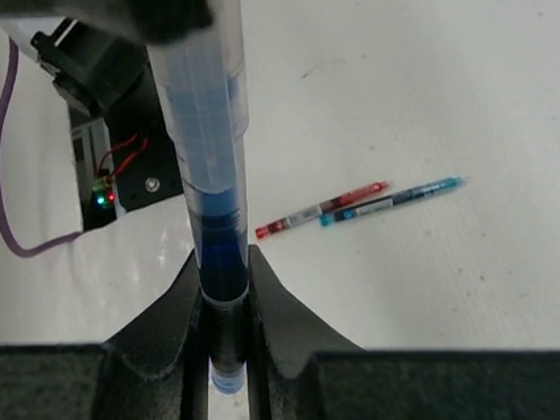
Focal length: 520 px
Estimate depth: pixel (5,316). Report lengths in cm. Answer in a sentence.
The distance from the camera to pixel (5,316) is 45.8 centimeters.
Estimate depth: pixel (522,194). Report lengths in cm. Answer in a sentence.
The distance from the camera to pixel (522,194) is 41.8 centimeters.
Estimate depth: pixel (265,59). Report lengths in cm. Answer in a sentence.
The distance from the camera to pixel (265,59) is 49.7 centimeters.
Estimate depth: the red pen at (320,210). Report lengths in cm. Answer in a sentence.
The distance from the camera to the red pen at (320,210) is 43.8 centimeters.
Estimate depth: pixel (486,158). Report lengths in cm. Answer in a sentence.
The distance from the camera to pixel (486,158) is 43.1 centimeters.
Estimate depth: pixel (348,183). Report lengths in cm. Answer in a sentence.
The distance from the camera to pixel (348,183) is 44.5 centimeters.
